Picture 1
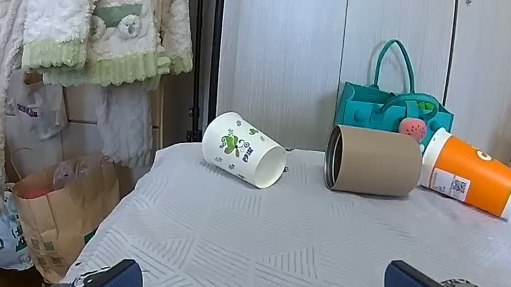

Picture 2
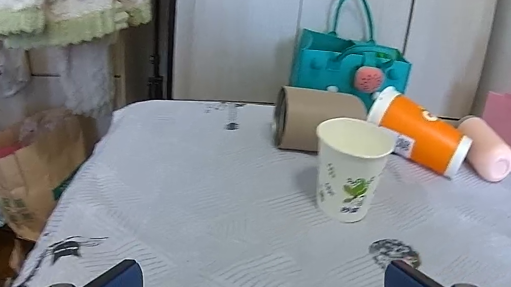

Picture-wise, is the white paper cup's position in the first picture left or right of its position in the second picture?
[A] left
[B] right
[A]

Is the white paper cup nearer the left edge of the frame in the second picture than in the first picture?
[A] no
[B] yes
[A]

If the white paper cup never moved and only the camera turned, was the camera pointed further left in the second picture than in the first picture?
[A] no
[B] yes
[B]

